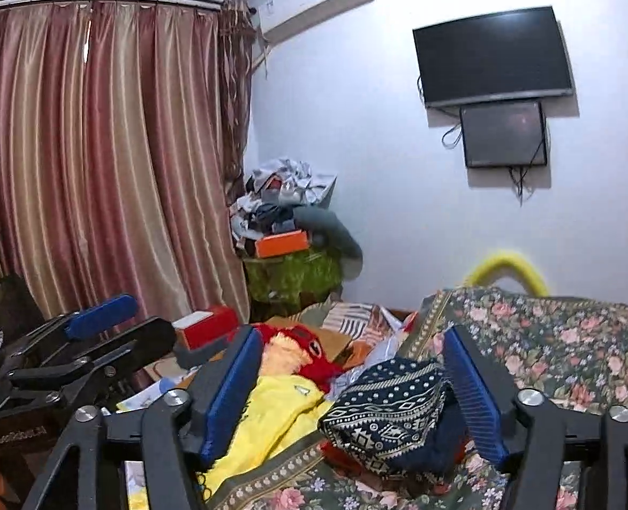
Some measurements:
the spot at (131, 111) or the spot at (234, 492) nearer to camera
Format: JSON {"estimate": "spot at (234, 492)"}
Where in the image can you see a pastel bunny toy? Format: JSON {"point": null}
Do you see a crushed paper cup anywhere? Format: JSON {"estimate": false}
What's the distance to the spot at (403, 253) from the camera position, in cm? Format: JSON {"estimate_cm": 178.7}
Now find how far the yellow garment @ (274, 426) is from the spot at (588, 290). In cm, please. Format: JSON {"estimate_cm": 147.8}
